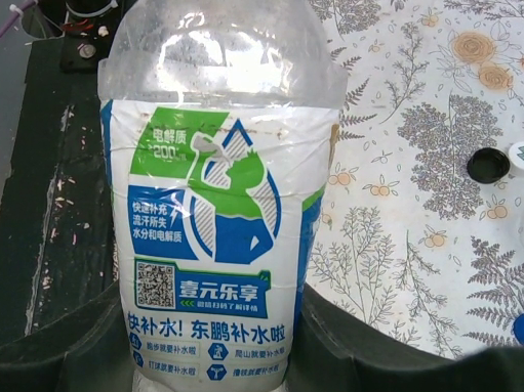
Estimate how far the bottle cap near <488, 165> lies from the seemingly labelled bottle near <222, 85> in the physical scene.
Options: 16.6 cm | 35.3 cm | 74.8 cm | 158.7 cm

35.3 cm

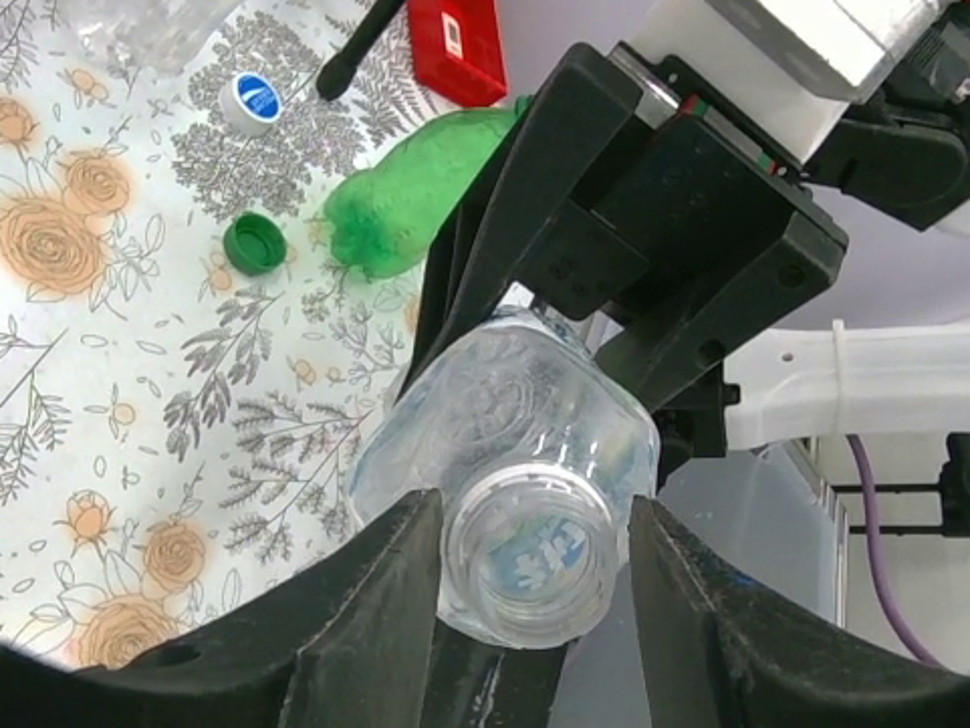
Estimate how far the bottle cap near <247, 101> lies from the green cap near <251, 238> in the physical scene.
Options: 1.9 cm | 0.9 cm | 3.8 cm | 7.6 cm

7.6 cm

